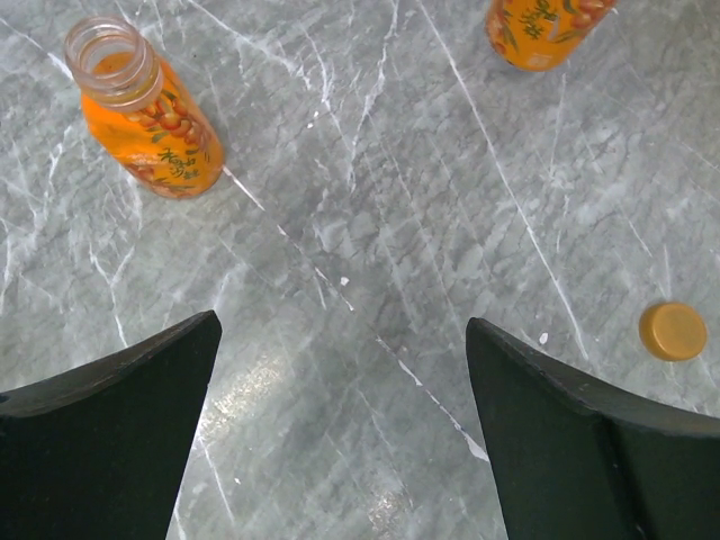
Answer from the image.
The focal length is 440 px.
### Which sideways direction should the gripper take to line up with the bottle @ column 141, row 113?
left

### The bottle won't move. To reach it, does the cap @ column 673, row 332 go up or down in the image?
up

### In the camera view, which way is the cap @ column 673, row 332 from the bottle: left or right?
right

### Does moving the gripper forward 7cm result in the fingertips stopping short of the bottle?
yes

